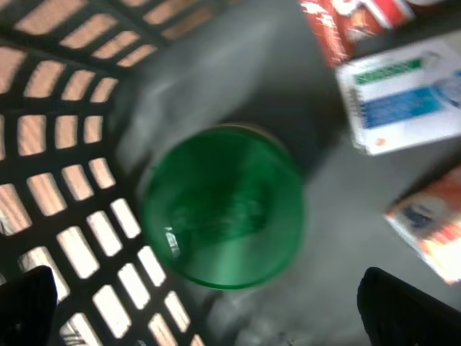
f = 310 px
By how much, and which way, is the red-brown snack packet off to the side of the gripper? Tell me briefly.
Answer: Approximately 72 mm right.
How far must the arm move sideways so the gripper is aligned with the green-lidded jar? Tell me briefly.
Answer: My estimate is 8 mm right.
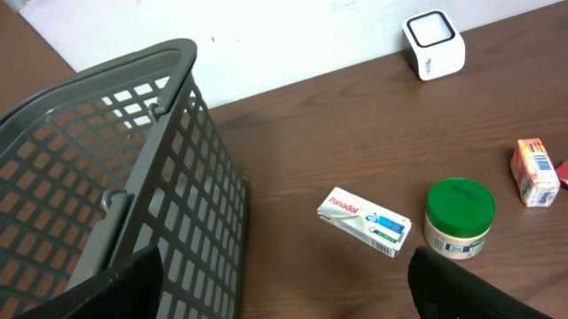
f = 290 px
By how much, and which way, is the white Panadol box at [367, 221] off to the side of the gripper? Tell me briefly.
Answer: Approximately 110 mm right.
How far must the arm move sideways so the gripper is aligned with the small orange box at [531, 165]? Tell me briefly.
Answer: My estimate is 301 mm right.
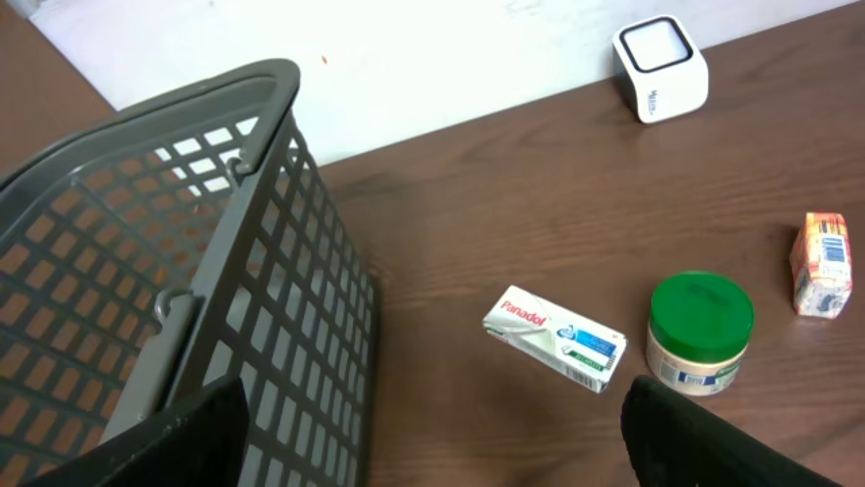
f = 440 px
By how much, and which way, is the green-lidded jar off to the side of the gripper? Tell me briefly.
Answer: Approximately 187 mm right.
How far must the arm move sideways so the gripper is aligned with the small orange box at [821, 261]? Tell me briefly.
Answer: My estimate is 302 mm right.
